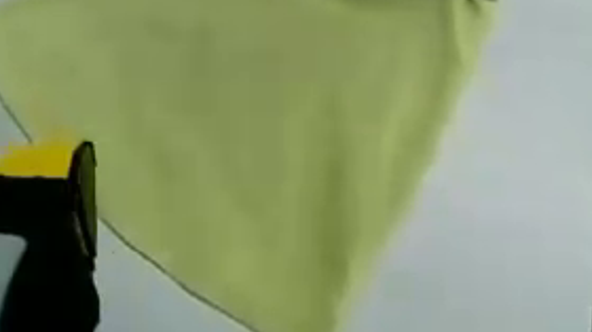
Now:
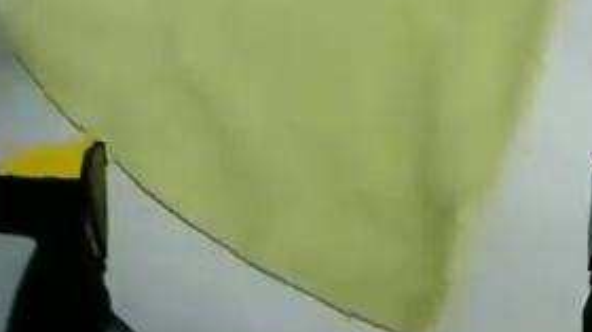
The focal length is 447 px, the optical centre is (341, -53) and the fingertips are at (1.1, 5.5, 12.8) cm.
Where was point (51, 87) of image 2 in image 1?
[23, 120]
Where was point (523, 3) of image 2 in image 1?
[422, 104]
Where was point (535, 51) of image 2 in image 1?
[426, 146]
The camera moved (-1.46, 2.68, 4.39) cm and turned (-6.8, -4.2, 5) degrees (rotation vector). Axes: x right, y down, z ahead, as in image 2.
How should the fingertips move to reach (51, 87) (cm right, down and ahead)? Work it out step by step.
Match in image 1: (23, 120)
Lens distortion: too large to triangulate
Estimated depth: about 20.2 cm
Right of the camera: about -16.1 cm
Down from the camera: about 7.8 cm
From the fingertips = (right, down, depth) - fingertips = (-16.1, 7.8, 20.2) - (1.1, 5.5, 12.8) = (-17.2, 2.3, 7.4) cm
Between the fingers? no
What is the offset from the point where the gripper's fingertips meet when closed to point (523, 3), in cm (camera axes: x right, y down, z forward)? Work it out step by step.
Match in image 1: (422, 104)
Lens distortion: too large to triangulate
Estimated depth: about 18.3 cm
Right of the camera: about 7.9 cm
Down from the camera: about 2.4 cm
From the fingertips = (right, down, depth) - fingertips = (7.9, 2.4, 18.3) - (1.1, 5.5, 12.8) = (6.8, -3.1, 5.5) cm
Between the fingers? no
